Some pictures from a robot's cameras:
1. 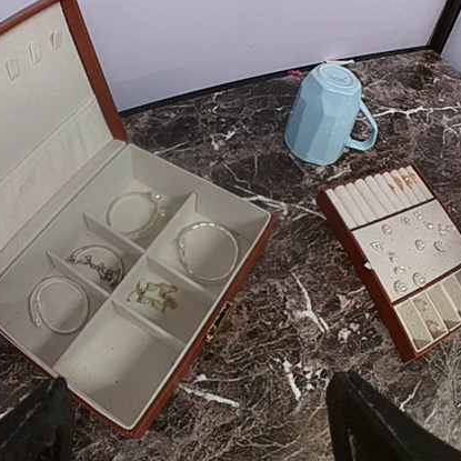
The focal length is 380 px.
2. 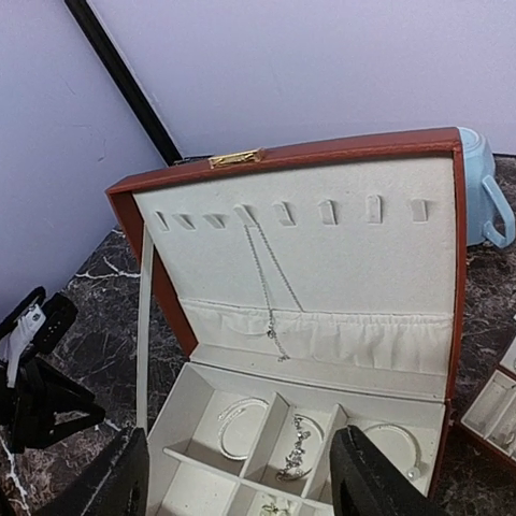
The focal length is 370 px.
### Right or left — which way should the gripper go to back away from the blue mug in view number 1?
Left

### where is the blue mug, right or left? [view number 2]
Right

